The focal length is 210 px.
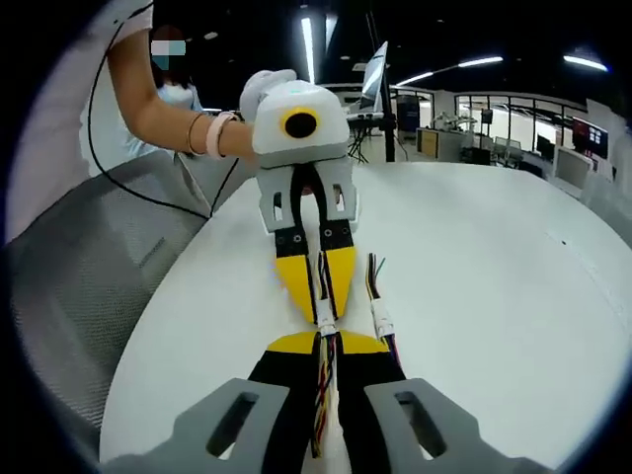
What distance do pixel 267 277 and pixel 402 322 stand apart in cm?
13.1

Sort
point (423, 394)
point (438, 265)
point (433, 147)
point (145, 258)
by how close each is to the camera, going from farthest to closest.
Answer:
1. point (433, 147)
2. point (145, 258)
3. point (438, 265)
4. point (423, 394)

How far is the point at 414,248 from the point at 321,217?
0.119 meters

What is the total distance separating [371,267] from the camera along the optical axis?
19.1 cm

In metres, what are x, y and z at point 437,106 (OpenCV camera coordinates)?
(3.559, -4.142, 4.688)

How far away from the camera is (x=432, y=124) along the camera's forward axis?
4.695 meters

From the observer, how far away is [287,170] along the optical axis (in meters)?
0.169

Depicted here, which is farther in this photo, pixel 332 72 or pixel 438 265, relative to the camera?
pixel 332 72

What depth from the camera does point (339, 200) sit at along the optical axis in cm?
16.2

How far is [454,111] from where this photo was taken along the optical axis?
4.569 m

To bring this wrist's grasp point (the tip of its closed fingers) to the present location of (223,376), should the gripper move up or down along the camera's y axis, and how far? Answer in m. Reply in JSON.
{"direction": "down", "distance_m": 0.039}

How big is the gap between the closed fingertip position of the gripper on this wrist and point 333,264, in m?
0.042

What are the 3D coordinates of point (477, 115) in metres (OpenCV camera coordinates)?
(4.427, -3.591, 3.874)

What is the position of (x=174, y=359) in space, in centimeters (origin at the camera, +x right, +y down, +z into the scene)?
(-12.0, 9.7, 11.7)

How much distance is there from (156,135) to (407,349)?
42.1cm

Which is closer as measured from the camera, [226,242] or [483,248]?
[483,248]

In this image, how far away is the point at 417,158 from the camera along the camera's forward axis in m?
4.151

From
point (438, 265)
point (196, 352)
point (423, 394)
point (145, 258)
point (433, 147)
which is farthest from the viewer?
point (433, 147)

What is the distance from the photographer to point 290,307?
16.5 cm

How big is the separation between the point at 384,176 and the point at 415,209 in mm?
196

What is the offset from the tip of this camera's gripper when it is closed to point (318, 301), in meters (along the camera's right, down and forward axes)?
(-0.014, -0.012, 0.019)

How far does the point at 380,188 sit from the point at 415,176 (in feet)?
0.457

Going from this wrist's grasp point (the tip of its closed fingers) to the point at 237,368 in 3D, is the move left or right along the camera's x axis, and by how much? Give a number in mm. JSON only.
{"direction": "left", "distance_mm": 70}

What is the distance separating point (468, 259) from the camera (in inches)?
7.37

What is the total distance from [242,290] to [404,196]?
305 mm

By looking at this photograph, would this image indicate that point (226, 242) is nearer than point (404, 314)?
No

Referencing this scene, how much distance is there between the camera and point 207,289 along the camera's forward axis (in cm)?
19.0
